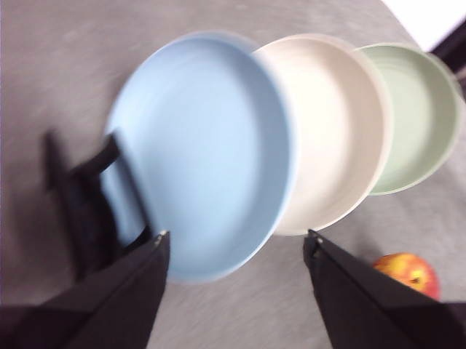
1. how much sideways and how much vertical for the gripper to target the pale green plate @ <421, 85>
Measure in centimeters.
Roughly 23.7 cm right and 3.0 cm up.
2. pointing line of jaws within 2 cm of the blue plate @ <199, 123>
no
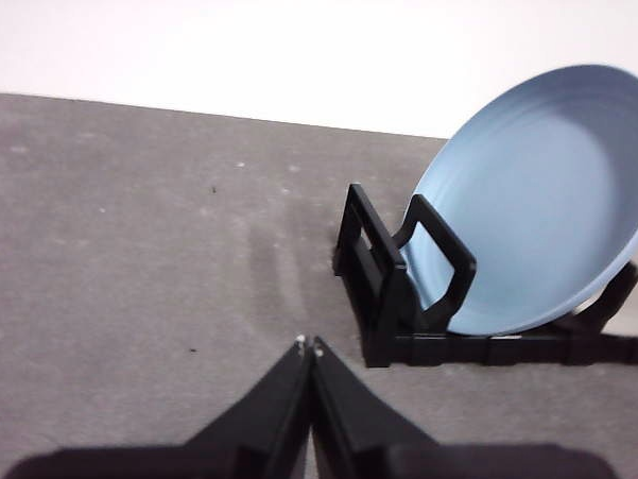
3. how much sideways and how much vertical for the gripper to target the blue plate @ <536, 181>
Measure in centimeters.
Roughly 16.3 cm right and 0.0 cm up.
